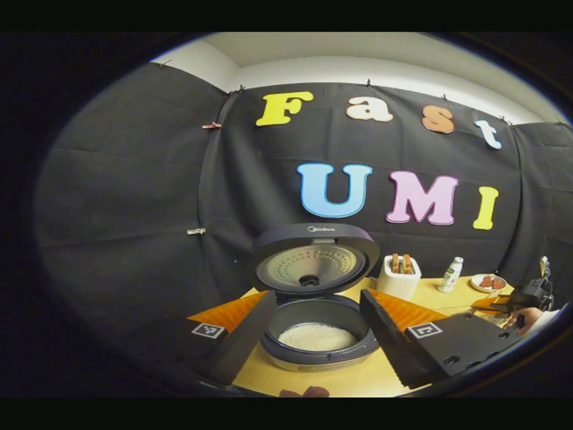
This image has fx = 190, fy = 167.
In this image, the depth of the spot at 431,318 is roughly 3 inches.
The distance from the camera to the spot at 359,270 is 14 inches.
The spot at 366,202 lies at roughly 31 inches from the camera.
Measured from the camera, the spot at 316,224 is 11 inches away.
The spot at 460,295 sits 18 inches from the camera.
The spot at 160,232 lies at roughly 31 inches from the camera.
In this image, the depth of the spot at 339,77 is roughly 30 inches.
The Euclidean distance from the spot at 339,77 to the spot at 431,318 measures 46 inches.
